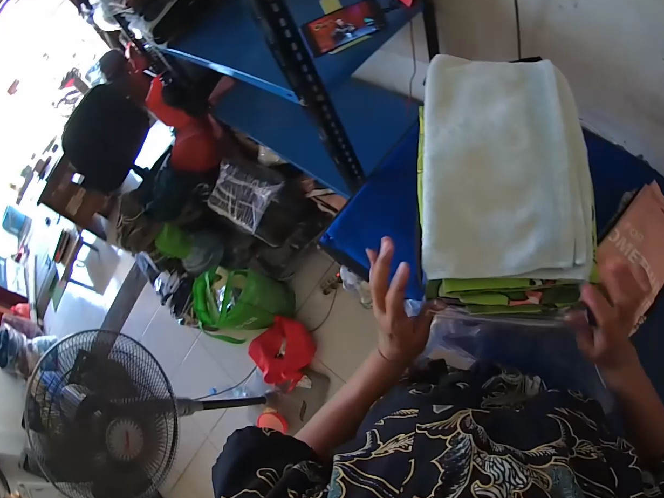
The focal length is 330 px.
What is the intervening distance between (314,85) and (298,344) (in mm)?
1137

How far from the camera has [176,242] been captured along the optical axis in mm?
1328

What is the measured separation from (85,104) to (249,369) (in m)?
1.909

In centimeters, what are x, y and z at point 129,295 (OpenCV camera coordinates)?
(-142.1, 33.4, 198.3)

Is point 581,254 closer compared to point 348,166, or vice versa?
point 581,254

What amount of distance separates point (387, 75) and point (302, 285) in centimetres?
99.2

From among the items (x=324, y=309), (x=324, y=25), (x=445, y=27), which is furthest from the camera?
(x=324, y=309)

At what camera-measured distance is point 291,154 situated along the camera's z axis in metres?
1.177

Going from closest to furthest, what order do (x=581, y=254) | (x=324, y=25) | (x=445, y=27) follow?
(x=581, y=254)
(x=324, y=25)
(x=445, y=27)

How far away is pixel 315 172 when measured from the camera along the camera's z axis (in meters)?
1.121

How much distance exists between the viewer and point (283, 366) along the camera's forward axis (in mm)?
1386

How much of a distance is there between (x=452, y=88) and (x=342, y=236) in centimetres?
45.8

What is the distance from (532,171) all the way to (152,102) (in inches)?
67.27

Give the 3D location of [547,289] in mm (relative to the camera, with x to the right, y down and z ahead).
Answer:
(218, 45, 286)

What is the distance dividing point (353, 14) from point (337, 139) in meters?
0.263

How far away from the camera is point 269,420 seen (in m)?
1.301

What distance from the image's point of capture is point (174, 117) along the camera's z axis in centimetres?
141.4

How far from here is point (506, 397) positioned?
0.316m

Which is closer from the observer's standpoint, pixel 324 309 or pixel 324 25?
pixel 324 25

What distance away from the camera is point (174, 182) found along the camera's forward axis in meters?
1.414

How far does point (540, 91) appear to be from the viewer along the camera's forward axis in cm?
28.9

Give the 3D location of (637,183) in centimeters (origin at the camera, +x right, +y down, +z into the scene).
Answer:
(77.0, -15.9, 56.5)

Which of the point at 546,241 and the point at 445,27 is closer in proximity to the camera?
the point at 546,241
